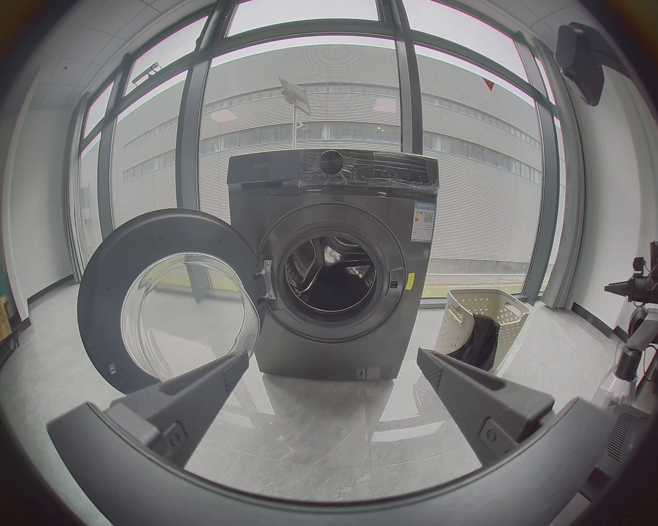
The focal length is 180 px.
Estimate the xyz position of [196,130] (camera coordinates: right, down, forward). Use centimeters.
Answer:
(-94.8, -95.2, 90.7)

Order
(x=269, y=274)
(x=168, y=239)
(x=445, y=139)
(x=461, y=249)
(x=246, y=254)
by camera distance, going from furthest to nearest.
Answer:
(x=461, y=249) > (x=445, y=139) > (x=269, y=274) > (x=246, y=254) > (x=168, y=239)

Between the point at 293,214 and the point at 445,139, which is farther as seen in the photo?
the point at 445,139

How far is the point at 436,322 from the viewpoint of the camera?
3.400 ft

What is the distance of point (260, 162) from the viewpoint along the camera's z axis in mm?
421

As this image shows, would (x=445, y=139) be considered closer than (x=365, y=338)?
No

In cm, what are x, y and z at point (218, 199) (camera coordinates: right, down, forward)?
(-76.6, -43.8, 108.0)

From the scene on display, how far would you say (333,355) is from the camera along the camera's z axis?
608mm

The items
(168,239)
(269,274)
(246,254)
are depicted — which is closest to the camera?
(168,239)

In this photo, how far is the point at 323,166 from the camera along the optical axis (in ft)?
1.361

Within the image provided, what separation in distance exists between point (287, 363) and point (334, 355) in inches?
7.56

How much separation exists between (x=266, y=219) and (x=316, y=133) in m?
0.813

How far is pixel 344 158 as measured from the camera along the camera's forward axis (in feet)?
1.349

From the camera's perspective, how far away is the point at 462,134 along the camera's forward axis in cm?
84.9

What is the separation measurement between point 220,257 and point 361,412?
0.692 m

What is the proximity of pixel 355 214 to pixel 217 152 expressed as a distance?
117.6 centimetres

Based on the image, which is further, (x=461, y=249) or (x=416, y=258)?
(x=461, y=249)

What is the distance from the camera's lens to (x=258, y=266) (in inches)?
18.41

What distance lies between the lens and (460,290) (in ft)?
2.383

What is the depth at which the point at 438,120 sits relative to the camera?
0.836 meters

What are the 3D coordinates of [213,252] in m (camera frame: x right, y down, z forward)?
(-0.250, -0.023, 0.346)

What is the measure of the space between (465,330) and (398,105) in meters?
1.281

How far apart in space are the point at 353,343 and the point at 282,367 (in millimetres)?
316
